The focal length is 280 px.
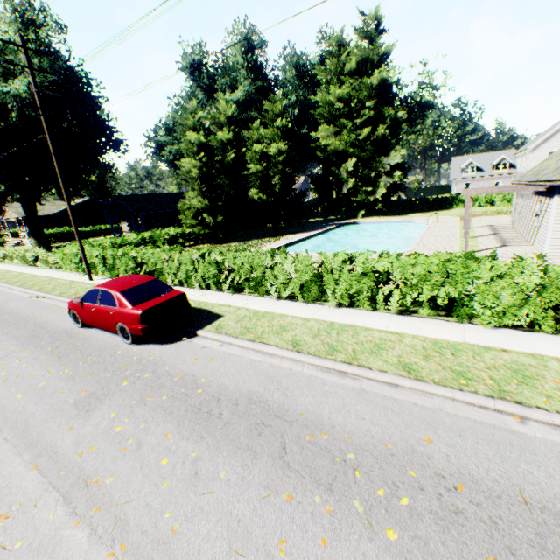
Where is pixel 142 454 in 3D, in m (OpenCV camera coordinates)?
(-2.22, 2.81, 4.50)

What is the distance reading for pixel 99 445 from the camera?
4.75 m

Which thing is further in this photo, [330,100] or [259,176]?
[330,100]

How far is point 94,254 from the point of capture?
16875mm

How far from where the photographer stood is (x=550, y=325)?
6.50 m

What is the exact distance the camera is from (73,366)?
7.37 meters

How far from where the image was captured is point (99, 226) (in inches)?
1944

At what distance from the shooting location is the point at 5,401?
20.2 ft

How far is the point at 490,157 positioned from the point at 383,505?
7164 cm

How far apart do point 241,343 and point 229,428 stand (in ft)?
9.39

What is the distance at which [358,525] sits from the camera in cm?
329

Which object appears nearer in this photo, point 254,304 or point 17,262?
point 254,304

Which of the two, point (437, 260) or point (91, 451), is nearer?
point (91, 451)

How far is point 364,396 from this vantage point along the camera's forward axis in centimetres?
535

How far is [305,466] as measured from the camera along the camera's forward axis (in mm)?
4055

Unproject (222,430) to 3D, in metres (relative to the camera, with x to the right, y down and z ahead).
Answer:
(-0.99, 2.60, 4.83)

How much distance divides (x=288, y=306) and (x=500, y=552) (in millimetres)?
7421

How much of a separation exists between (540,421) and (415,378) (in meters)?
1.85

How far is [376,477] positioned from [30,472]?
17.2ft

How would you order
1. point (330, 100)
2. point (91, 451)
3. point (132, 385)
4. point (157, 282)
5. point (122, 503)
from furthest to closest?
point (330, 100), point (157, 282), point (132, 385), point (91, 451), point (122, 503)

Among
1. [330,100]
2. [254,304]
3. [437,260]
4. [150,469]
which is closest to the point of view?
[150,469]

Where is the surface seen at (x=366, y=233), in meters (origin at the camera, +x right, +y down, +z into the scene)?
(11.12, -6.04, 36.12)

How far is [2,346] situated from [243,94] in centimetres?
3819
